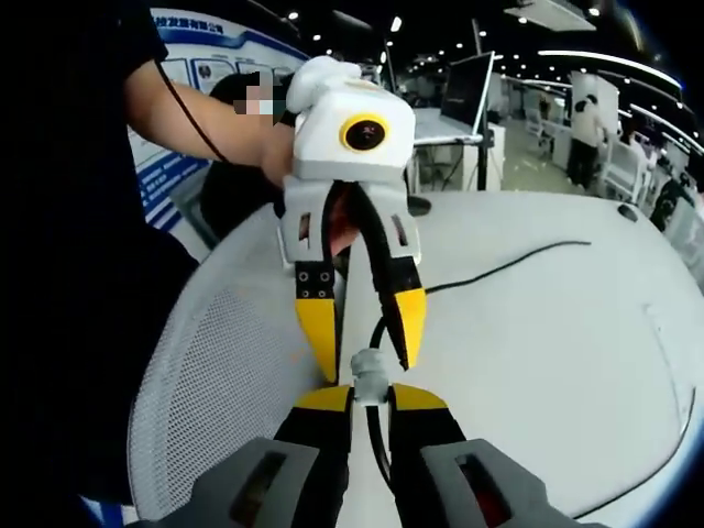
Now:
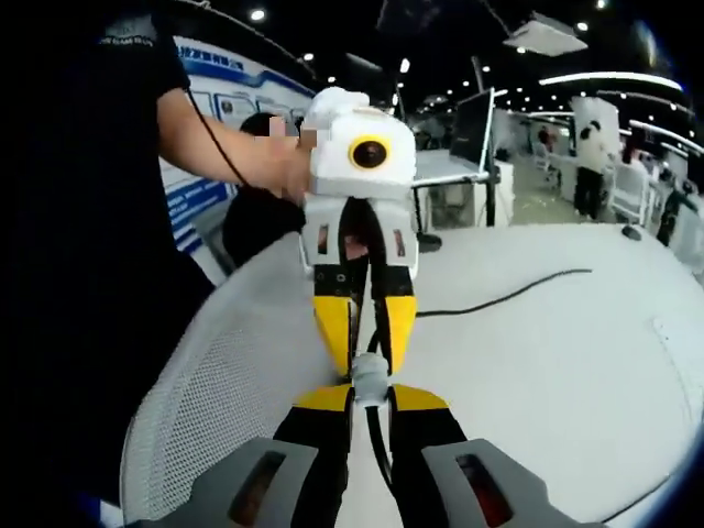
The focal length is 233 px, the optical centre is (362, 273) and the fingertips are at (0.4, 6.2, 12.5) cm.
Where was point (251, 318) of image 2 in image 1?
[237, 294]
